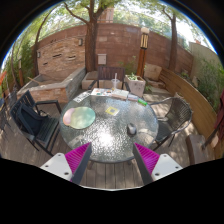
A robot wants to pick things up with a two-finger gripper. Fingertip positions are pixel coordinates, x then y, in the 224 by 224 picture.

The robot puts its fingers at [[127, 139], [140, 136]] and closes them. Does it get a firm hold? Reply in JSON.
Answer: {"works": false, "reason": "misses"}

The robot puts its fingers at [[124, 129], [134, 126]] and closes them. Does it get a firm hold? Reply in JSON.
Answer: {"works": true}

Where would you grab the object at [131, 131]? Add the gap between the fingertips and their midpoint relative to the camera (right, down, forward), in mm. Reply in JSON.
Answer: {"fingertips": [[125, 129], [137, 130]], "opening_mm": 82, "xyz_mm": [124, 118, 551]}

